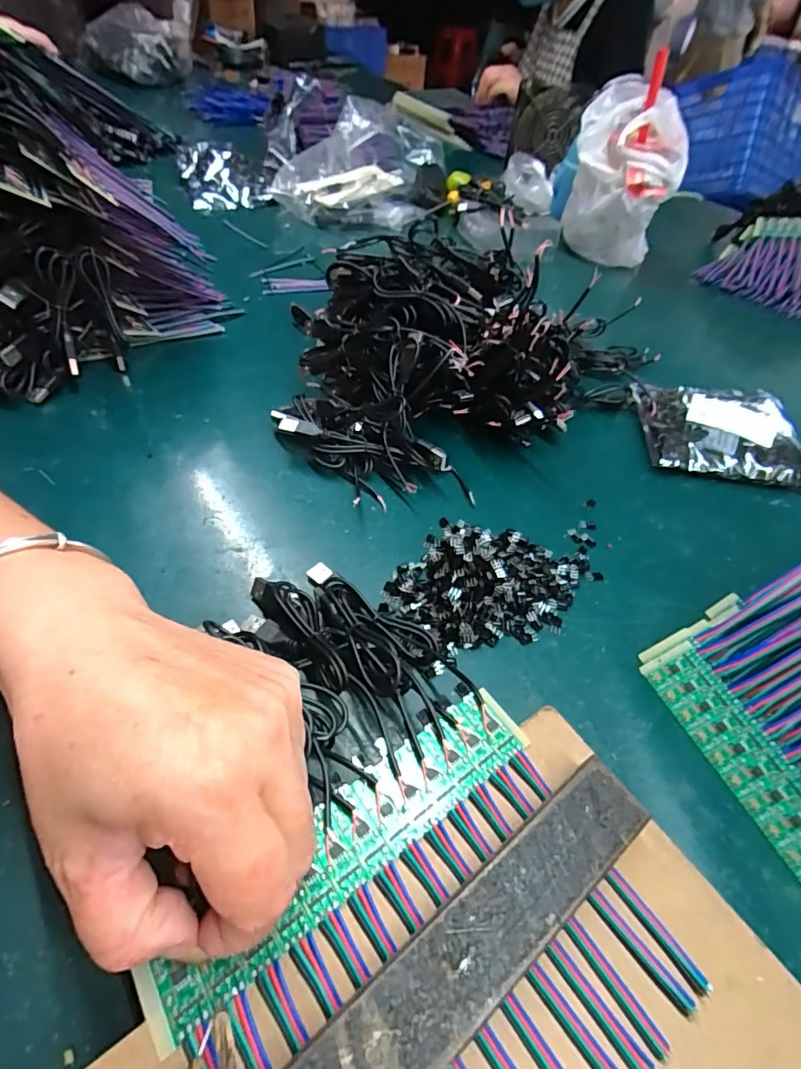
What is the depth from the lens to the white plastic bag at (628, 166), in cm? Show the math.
Edges: (642, 76), (604, 266)
True size across the view ≈ 25.7 cm
Size in pixels = √((642 − 604)² + (266 − 76)²) = 194 px
Focal length ≈ 490 px
Depth = focal length × true size ÷ size in pixels = 490 × 25.7 ÷ 194 = 64.9 cm
